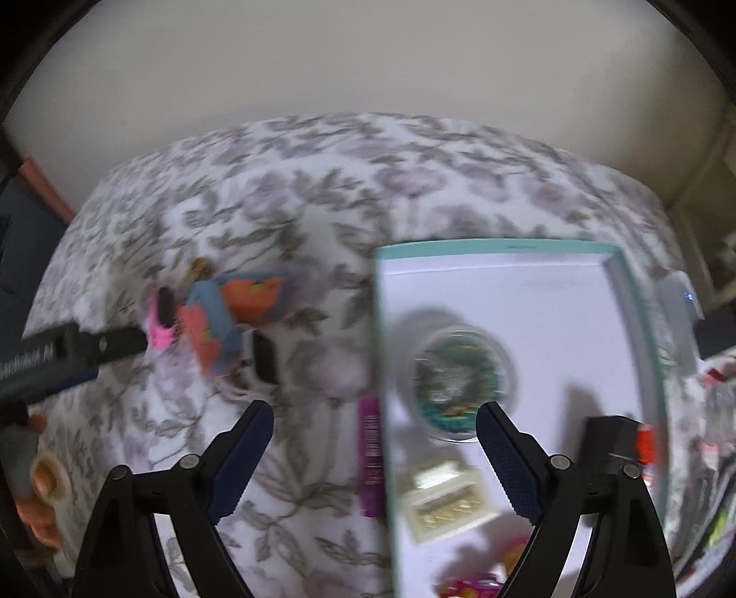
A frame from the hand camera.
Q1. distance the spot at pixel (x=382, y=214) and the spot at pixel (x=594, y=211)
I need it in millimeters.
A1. It's about 244 mm.

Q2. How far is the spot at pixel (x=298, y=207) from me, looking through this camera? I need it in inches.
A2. The spot at pixel (x=298, y=207) sits about 10.0 in away.

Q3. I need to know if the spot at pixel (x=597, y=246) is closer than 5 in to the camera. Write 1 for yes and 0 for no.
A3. 0

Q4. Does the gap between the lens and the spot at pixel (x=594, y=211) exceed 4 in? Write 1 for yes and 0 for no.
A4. 1

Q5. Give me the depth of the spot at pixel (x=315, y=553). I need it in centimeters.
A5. It's roughly 14.6 cm from the lens.

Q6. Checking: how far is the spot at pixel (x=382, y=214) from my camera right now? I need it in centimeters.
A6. It's 24.1 cm away.

